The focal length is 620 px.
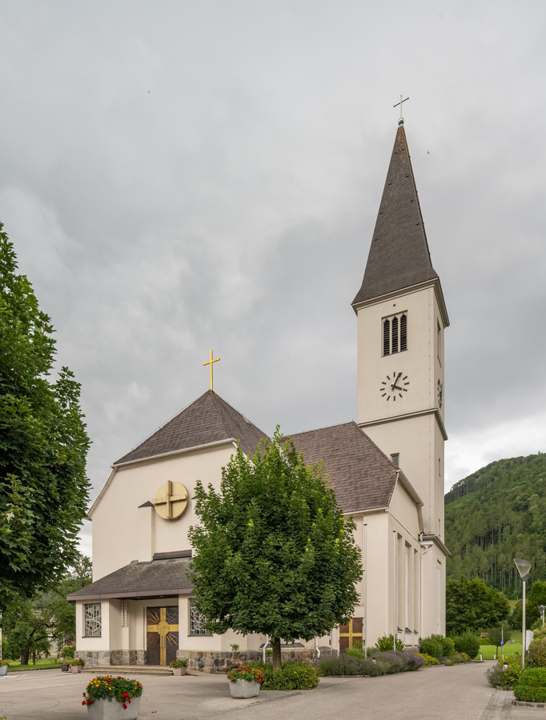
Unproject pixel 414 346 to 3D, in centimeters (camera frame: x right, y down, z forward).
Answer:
(917, -91, 3997)

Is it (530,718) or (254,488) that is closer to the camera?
(530,718)

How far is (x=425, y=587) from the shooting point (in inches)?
1422

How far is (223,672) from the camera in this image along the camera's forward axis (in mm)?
23141

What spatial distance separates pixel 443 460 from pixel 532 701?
90.0 ft

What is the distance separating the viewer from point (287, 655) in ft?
80.5

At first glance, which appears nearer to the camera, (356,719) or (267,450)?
(356,719)

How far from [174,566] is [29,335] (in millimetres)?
18142

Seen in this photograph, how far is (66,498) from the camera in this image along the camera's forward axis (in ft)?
31.9

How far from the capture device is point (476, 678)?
22.0m

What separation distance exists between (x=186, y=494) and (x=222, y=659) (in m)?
6.83

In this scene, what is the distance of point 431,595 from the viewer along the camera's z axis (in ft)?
119

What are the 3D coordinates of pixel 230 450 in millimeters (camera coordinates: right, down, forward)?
(-1814, 3923, 26594)

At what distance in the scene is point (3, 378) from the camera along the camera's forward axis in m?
9.05

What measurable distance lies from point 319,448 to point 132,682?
77.1 ft

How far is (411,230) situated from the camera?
45219 millimetres

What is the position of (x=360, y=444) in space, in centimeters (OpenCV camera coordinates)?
(471, 454, 3309)

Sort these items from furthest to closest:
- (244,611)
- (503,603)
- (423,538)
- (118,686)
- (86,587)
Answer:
(503,603)
(423,538)
(86,587)
(244,611)
(118,686)

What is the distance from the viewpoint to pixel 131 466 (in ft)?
97.8

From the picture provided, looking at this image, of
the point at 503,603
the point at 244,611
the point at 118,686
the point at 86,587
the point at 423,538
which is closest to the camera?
the point at 118,686

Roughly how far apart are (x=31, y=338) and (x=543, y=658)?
17.4 metres

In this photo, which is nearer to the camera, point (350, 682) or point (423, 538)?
point (350, 682)

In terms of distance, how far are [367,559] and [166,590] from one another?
9.27m
